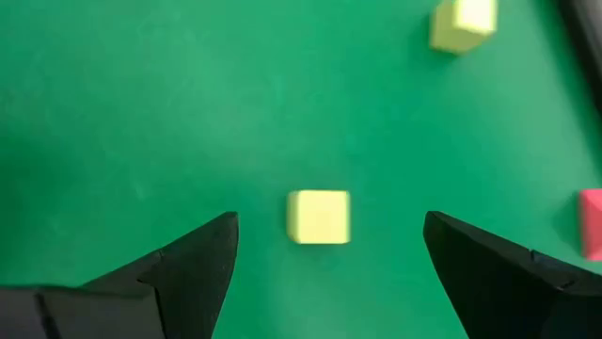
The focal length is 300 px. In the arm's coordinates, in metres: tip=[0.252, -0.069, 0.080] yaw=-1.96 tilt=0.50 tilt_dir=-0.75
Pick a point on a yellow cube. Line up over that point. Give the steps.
Yellow cube: at (319, 216)
Spot straight below the gripper: (302, 215)
Offset right in the picture ≈ 0.010 m
Offset up in the picture ≈ 0.000 m
Picture right, in the arm's axes = (cos(yaw), sin(yaw)) = (cos(-1.96), sin(-1.96)) = (-0.379, -0.925)
Picture up, in the arm's axes = (-sin(yaw), cos(yaw)) = (0.925, -0.379)
Move = offset right · picture right + offset up · picture up = 0.010 · (-0.379, -0.925) + 0.000 · (0.925, -0.379) = (-0.004, -0.009) m
Goal = tip + move = (0.252, -0.069) + (-0.004, -0.009) = (0.248, -0.078) m
Length of the move = √((-0.004)² + (-0.009)²) = 0.010 m
Lined up before the move (within 0.02 m)? 0.010 < 0.02, so yes
